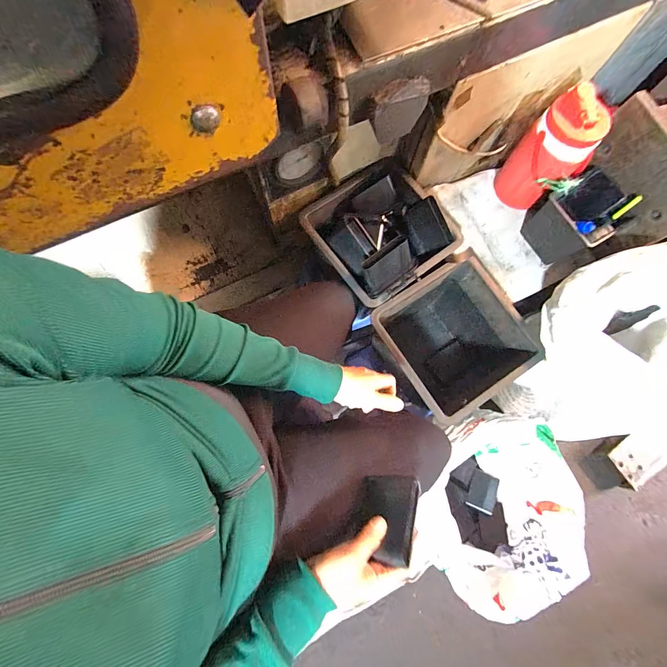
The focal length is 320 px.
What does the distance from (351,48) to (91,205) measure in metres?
0.366

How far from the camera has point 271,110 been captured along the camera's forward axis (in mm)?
338

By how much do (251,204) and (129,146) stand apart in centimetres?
50.9

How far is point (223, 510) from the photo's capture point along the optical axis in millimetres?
320

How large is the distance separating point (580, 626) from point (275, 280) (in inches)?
52.20

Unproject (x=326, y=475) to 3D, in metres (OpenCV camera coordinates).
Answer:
(-0.010, 0.210, 0.472)

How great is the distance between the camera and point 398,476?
0.455 meters

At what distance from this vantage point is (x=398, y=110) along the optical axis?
1.485 ft

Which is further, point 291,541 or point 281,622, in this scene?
point 291,541

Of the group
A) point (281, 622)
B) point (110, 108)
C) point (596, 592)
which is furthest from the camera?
point (596, 592)

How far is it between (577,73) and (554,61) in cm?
9.9

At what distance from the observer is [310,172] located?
0.623 m

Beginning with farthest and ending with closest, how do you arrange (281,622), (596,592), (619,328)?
(596,592) → (619,328) → (281,622)

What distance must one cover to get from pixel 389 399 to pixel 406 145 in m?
0.532

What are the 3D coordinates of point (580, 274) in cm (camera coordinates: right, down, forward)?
(47.3, -11.4, 60.9)

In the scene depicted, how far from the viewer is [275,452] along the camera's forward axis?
17.55 inches

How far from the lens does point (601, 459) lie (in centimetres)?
101.7

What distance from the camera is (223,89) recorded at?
29.3 centimetres

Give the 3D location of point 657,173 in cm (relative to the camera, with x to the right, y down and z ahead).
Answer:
(57.9, -28.6, 56.7)

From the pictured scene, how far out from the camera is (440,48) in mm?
426

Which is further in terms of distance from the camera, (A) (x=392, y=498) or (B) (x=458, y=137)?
(B) (x=458, y=137)

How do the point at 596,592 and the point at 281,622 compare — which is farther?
the point at 596,592

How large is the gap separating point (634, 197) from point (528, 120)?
26.4cm
